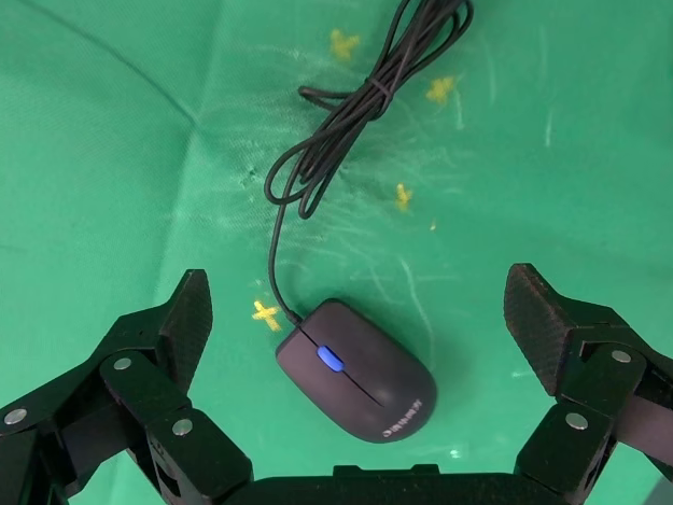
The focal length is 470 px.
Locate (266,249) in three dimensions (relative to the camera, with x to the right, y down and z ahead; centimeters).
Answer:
(-3.9, -0.2, 25.9)

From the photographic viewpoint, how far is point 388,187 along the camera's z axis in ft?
0.854

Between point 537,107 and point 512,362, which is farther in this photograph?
point 512,362

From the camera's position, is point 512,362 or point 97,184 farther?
point 512,362

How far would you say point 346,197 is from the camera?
257mm

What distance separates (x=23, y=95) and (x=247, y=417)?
0.703 ft

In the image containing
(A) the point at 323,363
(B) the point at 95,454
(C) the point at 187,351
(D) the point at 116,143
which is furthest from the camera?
(A) the point at 323,363

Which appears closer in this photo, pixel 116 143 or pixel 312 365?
pixel 116 143

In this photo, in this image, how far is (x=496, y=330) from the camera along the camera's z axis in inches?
12.31

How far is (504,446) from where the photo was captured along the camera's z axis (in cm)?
35.6

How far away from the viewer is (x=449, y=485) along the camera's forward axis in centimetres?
6.7

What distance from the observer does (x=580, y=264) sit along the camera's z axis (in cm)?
30.7

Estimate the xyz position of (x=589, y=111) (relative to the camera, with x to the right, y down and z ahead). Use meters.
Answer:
(0.144, -0.080, 0.269)

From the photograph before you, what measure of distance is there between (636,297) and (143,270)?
32.4 cm

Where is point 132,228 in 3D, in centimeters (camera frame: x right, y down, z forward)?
(-10.5, -1.2, 24.0)

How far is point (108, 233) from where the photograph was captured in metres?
0.238

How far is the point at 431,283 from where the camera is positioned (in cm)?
28.8

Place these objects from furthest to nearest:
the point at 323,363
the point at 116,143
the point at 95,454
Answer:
1. the point at 323,363
2. the point at 116,143
3. the point at 95,454

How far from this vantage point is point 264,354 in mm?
283

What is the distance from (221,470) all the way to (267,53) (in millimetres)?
200

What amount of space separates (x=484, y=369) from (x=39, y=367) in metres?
0.275

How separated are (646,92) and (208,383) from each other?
309 mm

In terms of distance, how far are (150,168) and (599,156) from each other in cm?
25.4
